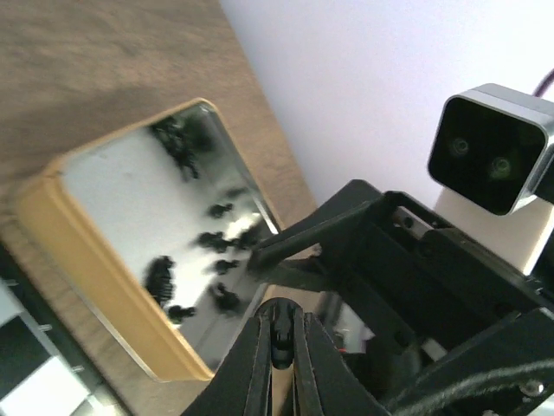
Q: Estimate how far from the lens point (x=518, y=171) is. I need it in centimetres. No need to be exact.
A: The camera is 13 cm from point (x=518, y=171).
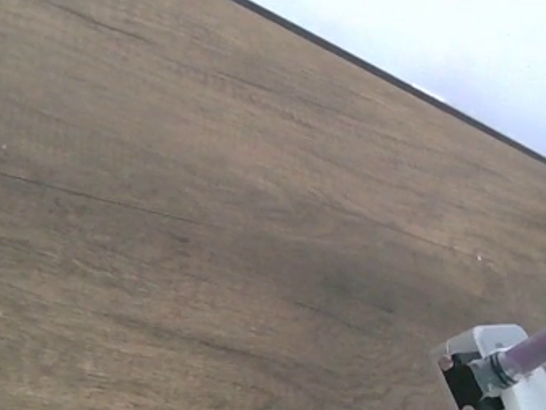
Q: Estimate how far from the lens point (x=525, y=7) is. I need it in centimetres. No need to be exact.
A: The camera is 62 cm from point (x=525, y=7).
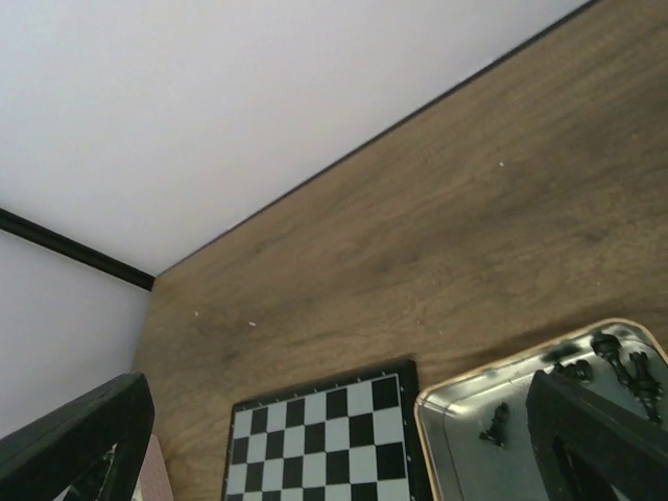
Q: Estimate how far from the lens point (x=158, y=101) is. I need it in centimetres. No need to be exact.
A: The camera is 63 cm from point (x=158, y=101).
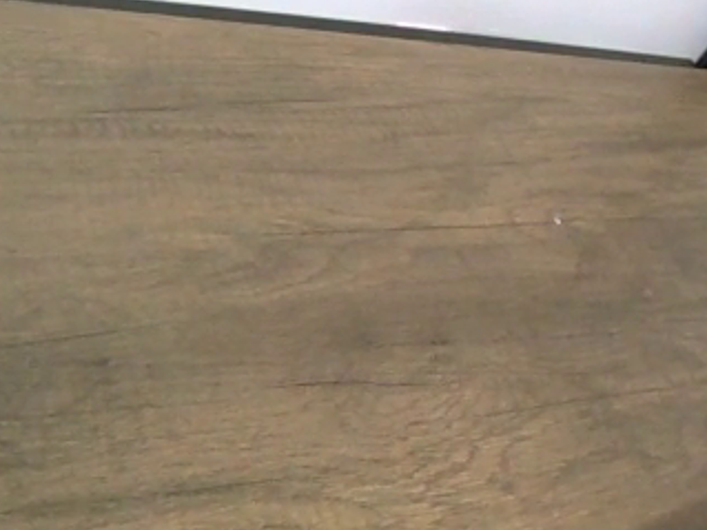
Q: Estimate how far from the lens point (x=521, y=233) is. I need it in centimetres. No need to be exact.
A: The camera is 52 cm from point (x=521, y=233).
